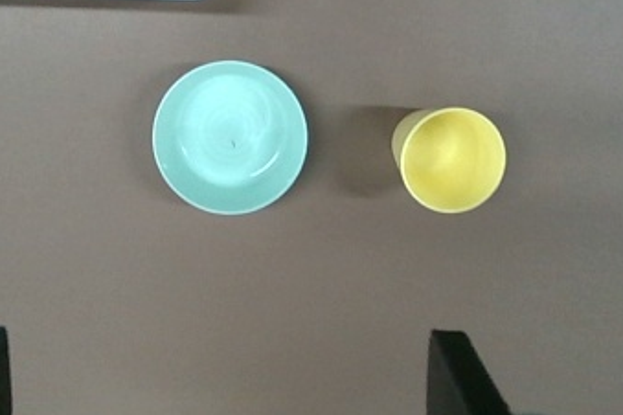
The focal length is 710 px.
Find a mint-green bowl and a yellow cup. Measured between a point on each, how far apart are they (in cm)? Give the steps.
Mint-green bowl: pixel (230, 123), depth ≈ 58.7 cm
Yellow cup: pixel (447, 149), depth ≈ 58.2 cm
Offset in the image plane ≈ 17.9 cm
Depth offset = 58.7 - 58.2 = 0.5 cm
Distance = √(offset in the image plane² + depth offset²) = √(17.9² + 0.5²) = 17.9 cm
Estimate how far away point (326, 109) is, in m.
0.589
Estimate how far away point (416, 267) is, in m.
0.602
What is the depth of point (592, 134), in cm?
59.5
